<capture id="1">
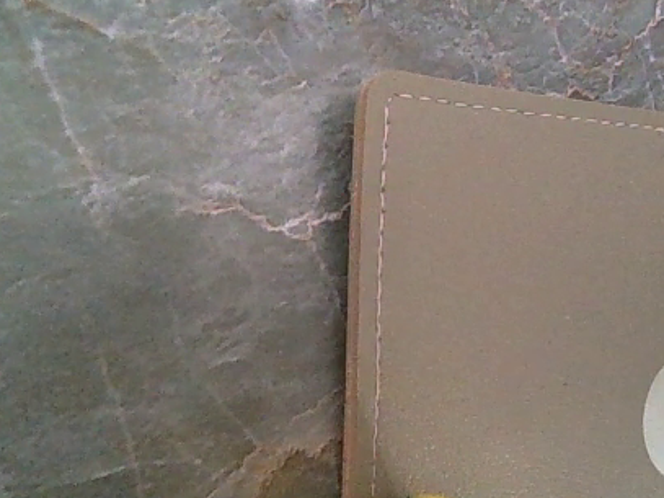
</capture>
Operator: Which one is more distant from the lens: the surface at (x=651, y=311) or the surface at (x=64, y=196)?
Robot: the surface at (x=651, y=311)
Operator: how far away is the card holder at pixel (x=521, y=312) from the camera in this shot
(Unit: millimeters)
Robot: 99mm
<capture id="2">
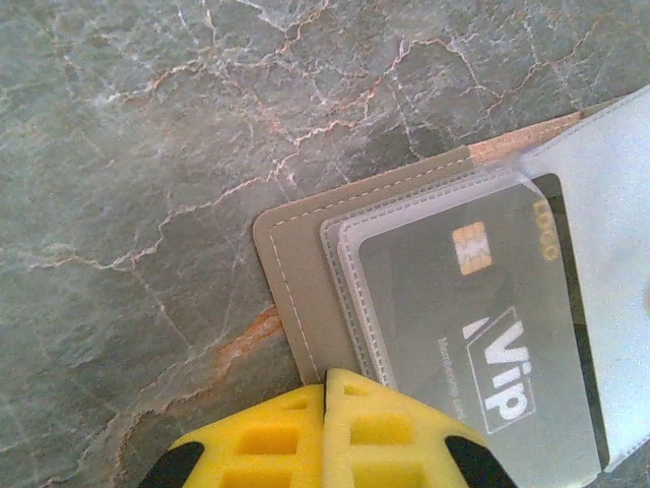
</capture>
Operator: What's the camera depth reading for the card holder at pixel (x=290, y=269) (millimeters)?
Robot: 91mm
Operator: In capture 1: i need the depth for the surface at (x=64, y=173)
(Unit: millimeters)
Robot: 82mm
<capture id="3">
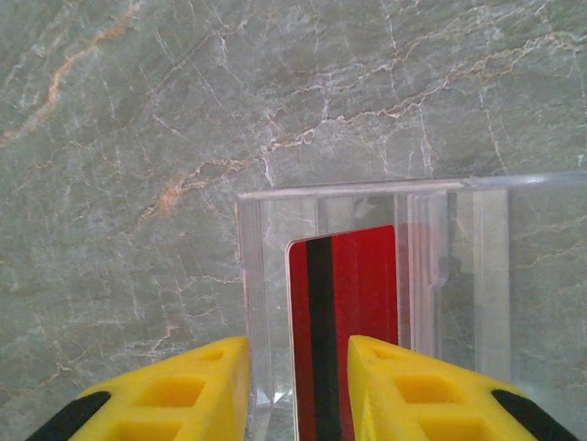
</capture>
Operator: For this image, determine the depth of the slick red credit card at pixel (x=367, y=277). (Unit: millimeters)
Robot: 111mm
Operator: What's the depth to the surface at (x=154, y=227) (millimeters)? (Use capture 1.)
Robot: 86mm
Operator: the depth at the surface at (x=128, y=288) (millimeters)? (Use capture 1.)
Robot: 84mm
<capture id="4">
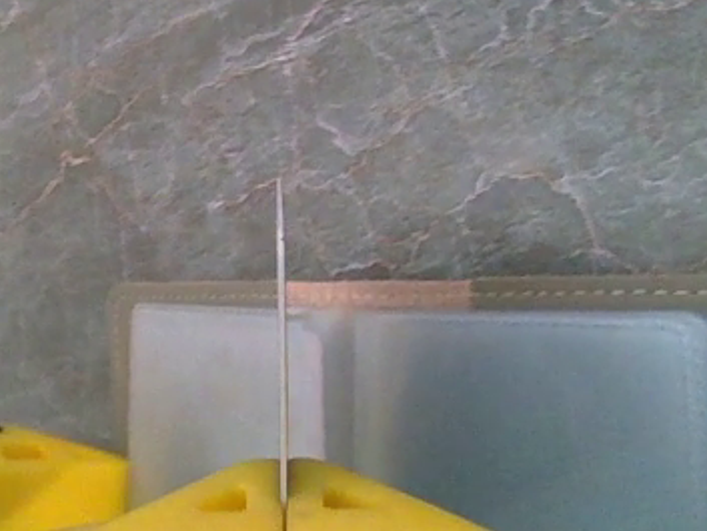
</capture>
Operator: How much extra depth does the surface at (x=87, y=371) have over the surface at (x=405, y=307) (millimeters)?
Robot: 59mm
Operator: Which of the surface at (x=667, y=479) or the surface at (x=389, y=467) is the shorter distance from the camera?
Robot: the surface at (x=667, y=479)
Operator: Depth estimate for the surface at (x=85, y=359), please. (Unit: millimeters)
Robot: 213mm
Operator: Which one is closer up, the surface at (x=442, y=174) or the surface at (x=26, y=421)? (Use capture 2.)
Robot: the surface at (x=26, y=421)
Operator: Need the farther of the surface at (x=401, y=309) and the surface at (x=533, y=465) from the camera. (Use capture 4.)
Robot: the surface at (x=401, y=309)
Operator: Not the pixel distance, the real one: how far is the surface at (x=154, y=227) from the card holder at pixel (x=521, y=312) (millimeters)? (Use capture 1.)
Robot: 56mm
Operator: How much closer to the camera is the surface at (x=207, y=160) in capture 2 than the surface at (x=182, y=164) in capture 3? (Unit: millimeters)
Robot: 102mm
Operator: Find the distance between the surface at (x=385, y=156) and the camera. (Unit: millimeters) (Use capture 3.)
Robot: 146mm
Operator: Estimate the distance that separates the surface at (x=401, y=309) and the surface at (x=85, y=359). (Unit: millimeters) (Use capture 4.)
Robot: 105mm
